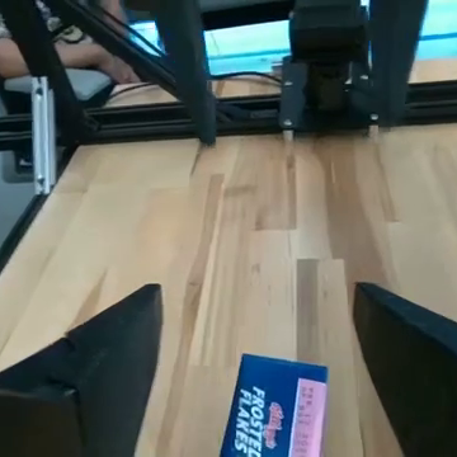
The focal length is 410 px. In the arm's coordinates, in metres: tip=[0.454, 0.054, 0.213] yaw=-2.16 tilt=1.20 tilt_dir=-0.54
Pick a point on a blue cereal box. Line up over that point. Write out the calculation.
Blue cereal box: pixel (279, 395)
Where the gripper would land: (282, 440)
Error right in the picture ≈ 0.000 m
Error up in the picture ≈ 0.019 m
Picture right, in the arm's axes = (cos(yaw), sin(yaw)) = (cos(-2.16), sin(-2.16)) = (-0.556, -0.831)
Picture up, in the arm's axes = (-sin(yaw), cos(yaw)) = (0.831, -0.556)
Move = error right × picture right + error up × picture up = 0.000 × (-0.556, -0.831) + 0.019 × (0.831, -0.556) = (0.016, -0.011) m
New position = tip + move = (0.454, 0.054) + (0.016, -0.011) = (0.470, 0.043) m
Distance to move = √(0.016² + (-0.011)²) = 0.019 m
Already lined up (within 0.02 m)? 0.019 < 0.02, so yes
